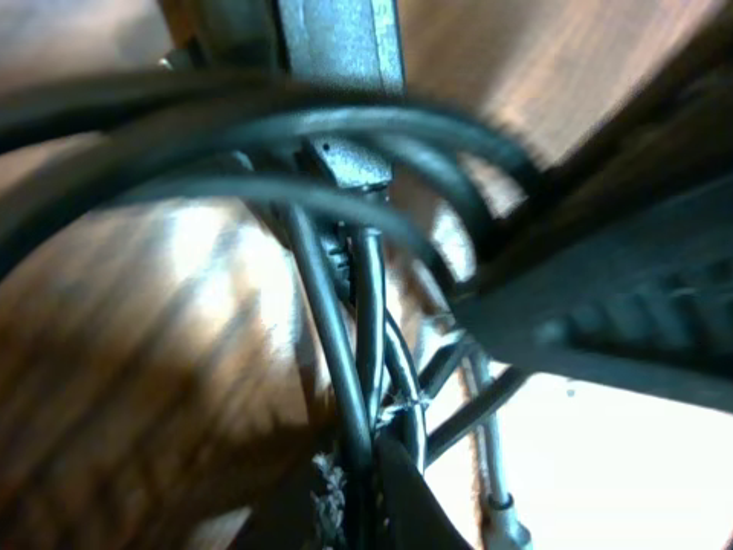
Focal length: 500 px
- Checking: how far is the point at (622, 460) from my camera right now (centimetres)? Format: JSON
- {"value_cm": 16.6}
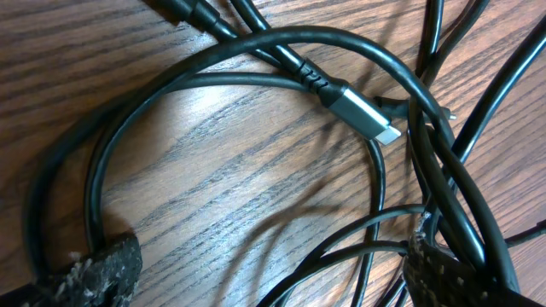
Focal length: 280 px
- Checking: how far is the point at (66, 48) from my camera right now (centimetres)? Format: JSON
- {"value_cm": 7.2}
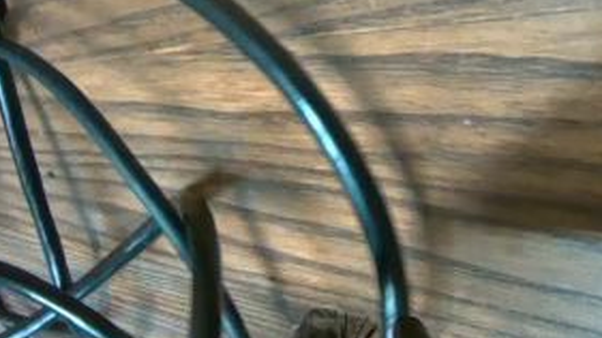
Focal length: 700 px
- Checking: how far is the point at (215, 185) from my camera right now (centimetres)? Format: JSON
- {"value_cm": 14.7}
